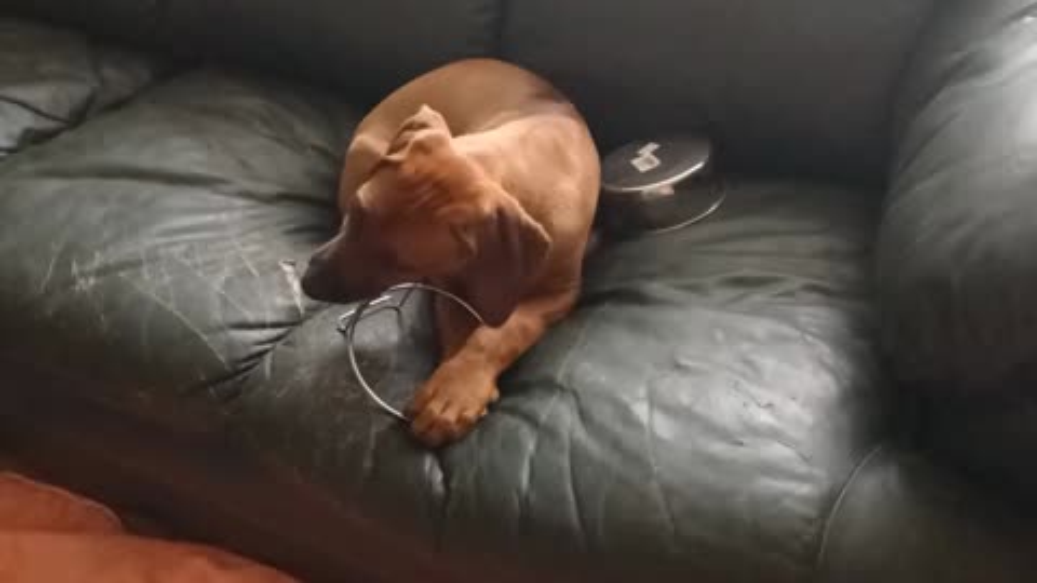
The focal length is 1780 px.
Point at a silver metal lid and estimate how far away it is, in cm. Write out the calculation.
Location: (660, 184)
Edges: (601, 201), (711, 169)
Apparent size = √((711 − 601)² + (201 − 169)²) = 115 px
Real size ≈ 14.6 cm
Depth = focal length × real size ÷ apparent size = 1780 × 14.6 ÷ 115 = 226.0 cm
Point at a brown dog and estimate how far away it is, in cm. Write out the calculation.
Location: (467, 223)
Edges: (441, 443), (485, 59)
Apparent size = √((485 − 441)² + (443 − 59)²) = 387 px
Real size ≈ 43.3 cm
Depth = focal length × real size ÷ apparent size = 1780 × 43.3 ÷ 387 = 199.2 cm
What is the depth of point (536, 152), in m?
2.135
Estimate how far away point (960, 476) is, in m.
1.789
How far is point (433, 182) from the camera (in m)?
1.960
